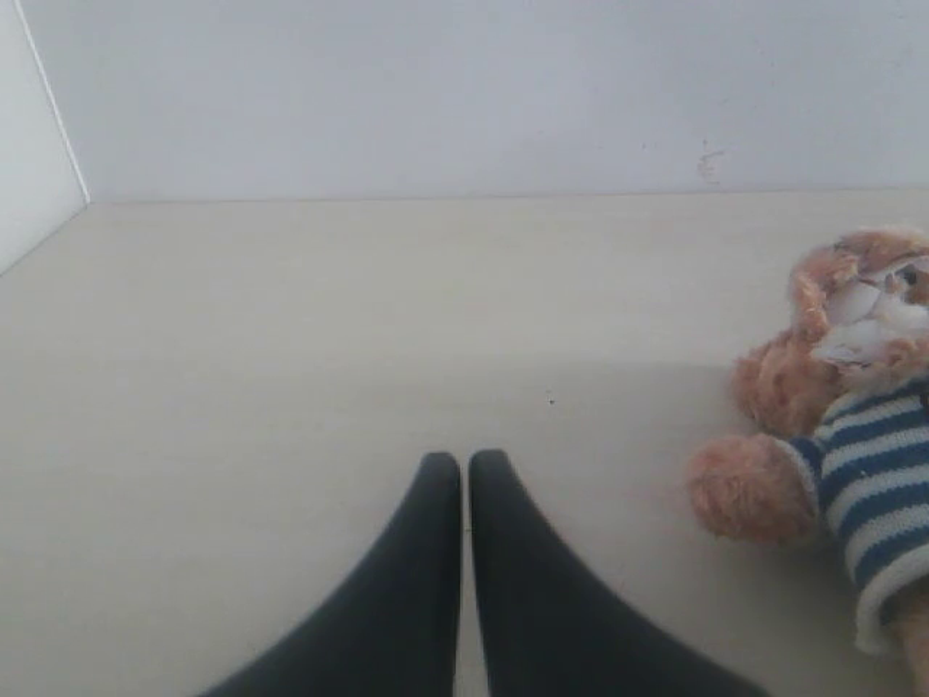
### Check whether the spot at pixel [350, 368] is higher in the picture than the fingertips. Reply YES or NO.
YES

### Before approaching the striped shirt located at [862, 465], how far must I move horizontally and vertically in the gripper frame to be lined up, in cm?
15.3 cm to the right / 8.0 cm down

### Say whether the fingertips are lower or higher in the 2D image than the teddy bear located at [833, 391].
lower

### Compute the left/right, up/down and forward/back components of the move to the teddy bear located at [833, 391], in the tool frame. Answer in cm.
16.5 cm to the right / 7.3 cm down / 19.1 cm forward

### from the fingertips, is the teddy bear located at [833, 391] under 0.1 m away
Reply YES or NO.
NO

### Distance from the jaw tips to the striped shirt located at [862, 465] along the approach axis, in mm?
140 mm

